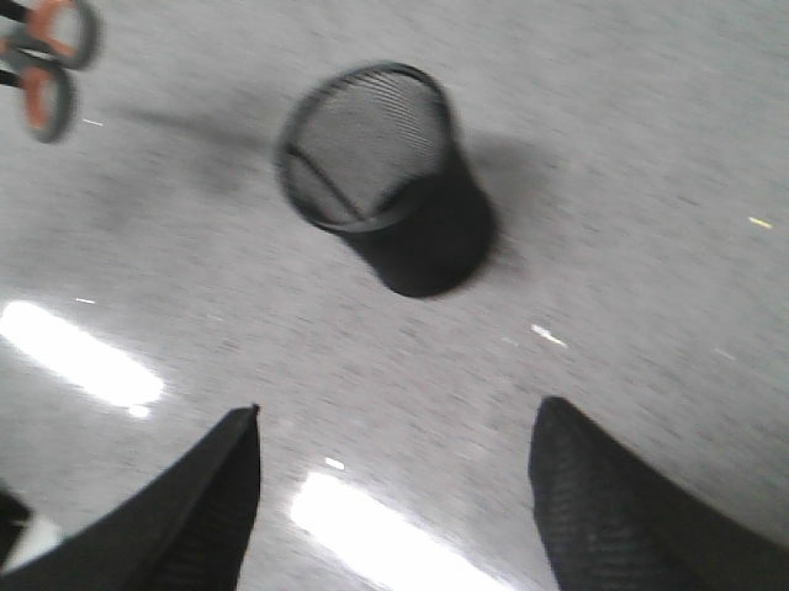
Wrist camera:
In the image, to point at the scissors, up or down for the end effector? up
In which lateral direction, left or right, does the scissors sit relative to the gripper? left
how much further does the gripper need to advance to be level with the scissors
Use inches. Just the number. 10.3
